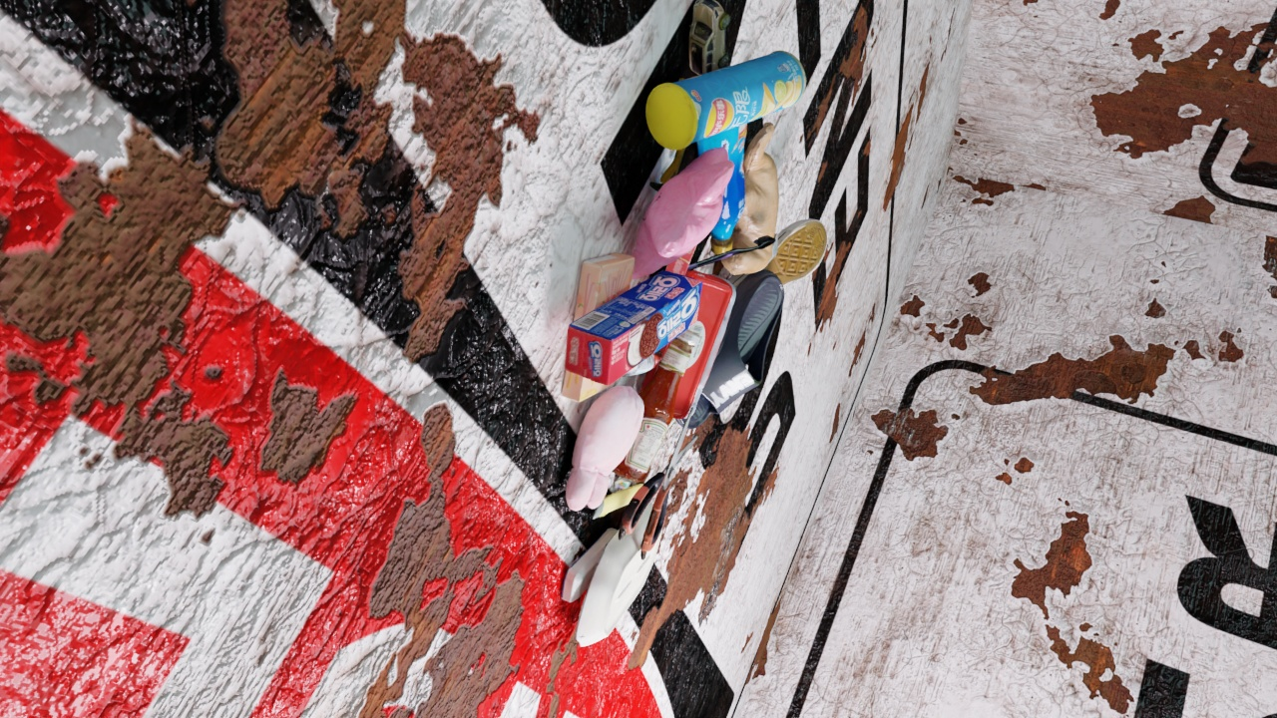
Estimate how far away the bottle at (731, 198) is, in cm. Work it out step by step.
Edge pixels: (722, 132), (722, 253)
Physical span across the line of sight: about 15.7 cm
Span in the image = 253 - 132 = 121 px
Focal length: about 920 px
Distance = focal length * physical span / span in the image = 920 * 15.7 / 121 = 119.4 cm
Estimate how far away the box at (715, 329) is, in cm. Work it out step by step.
Edge pixels: (702, 271), (686, 418)
Physical span across the line of sight: about 20.2 cm
Span in the image = sqrt((702 - 686)^2 + (418 - 271)^2) = 148 px
Distance = focal length * physical span / span in the image = 920 * 20.2 / 148 = 125.6 cm
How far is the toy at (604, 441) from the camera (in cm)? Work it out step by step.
Edge pixels: (627, 386), (574, 511)
Physical span across the line of sight: about 16.3 cm
Span in the image = sqrt((627 - 574)^2 + (511 - 386)^2) = 136 px
Distance = focal length * physical span / span in the image = 920 * 16.3 / 136 = 110.3 cm
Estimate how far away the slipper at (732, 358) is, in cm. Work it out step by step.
Edge pixels: (770, 271), (719, 414)
Physical span across the line of sight: about 22.4 cm
Span in the image = sqrt((770 - 719)^2 + (414 - 271)^2) = 152 px
Distance = focal length * physical span / span in the image = 920 * 22.4 / 152 = 135.6 cm
